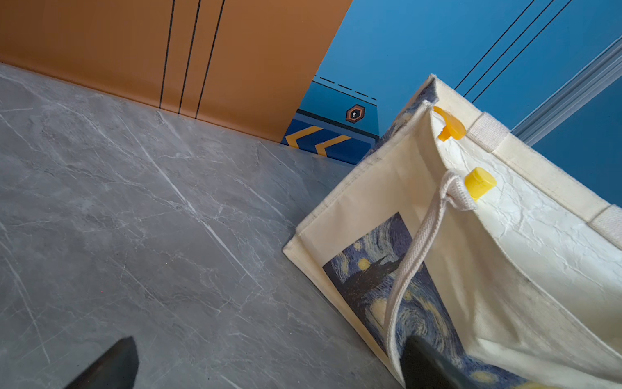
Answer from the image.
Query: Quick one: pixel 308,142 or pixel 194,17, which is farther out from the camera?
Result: That's pixel 308,142.
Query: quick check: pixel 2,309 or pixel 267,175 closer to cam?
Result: Pixel 2,309 is in front.
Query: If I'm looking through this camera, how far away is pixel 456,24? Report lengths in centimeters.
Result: The depth is 56.8 cm.
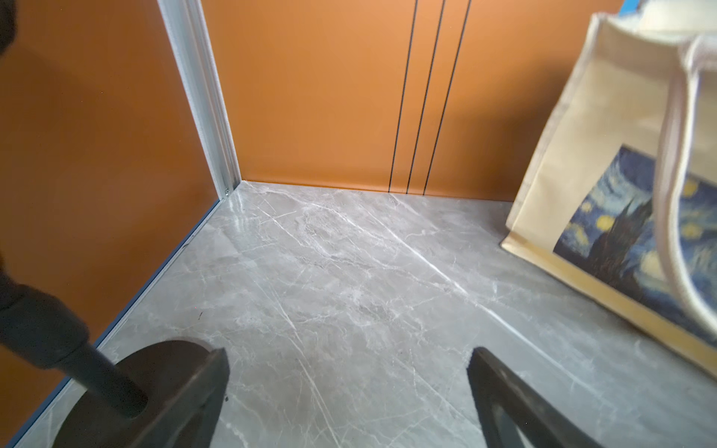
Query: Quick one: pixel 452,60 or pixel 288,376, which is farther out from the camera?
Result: That's pixel 452,60.
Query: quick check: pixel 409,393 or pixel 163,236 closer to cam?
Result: Pixel 409,393 is in front.
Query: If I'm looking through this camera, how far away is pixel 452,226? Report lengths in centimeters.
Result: The depth is 42.5 cm.
